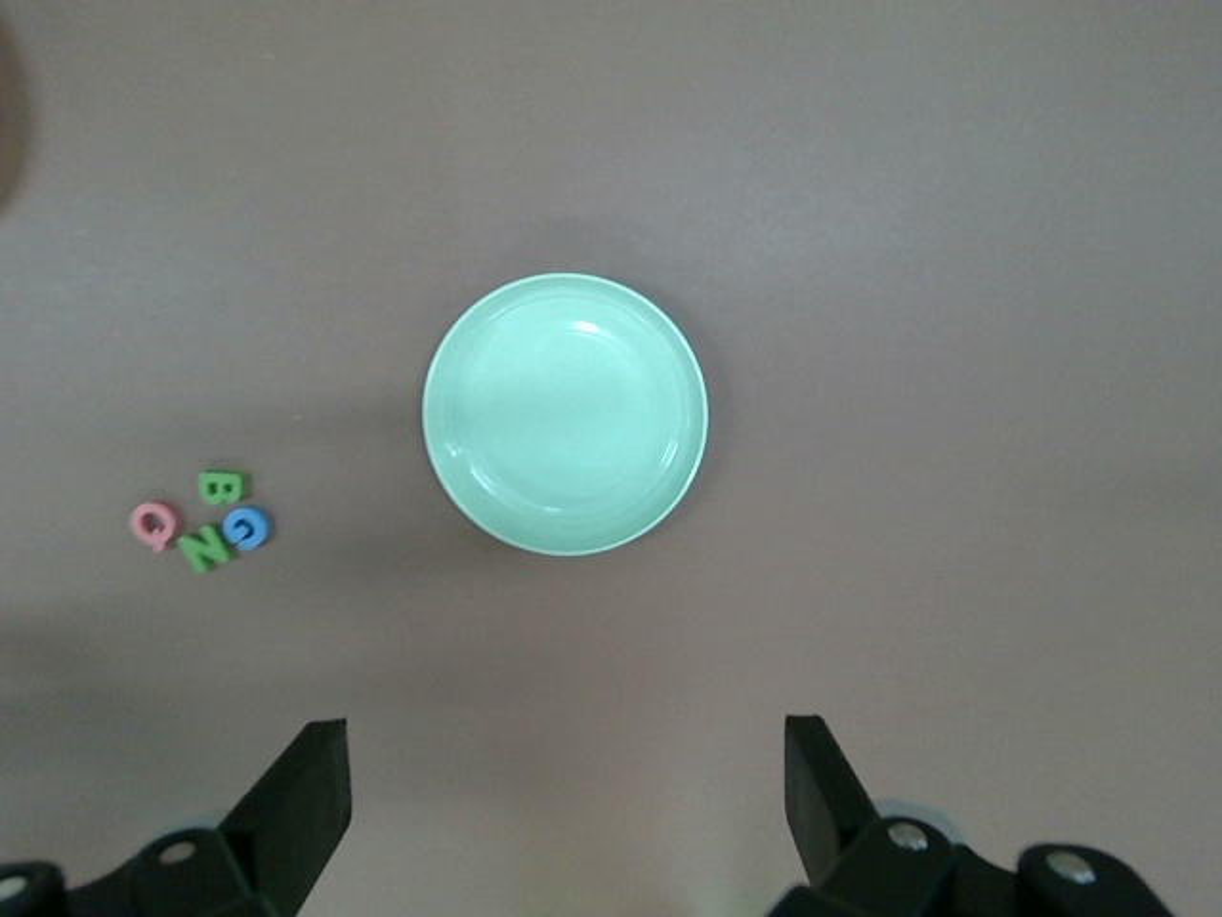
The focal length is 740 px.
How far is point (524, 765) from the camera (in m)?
0.598
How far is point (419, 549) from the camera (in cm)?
56.2
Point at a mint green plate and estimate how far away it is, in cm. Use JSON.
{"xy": [566, 402], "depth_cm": 53.5}
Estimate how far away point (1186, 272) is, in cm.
51.3
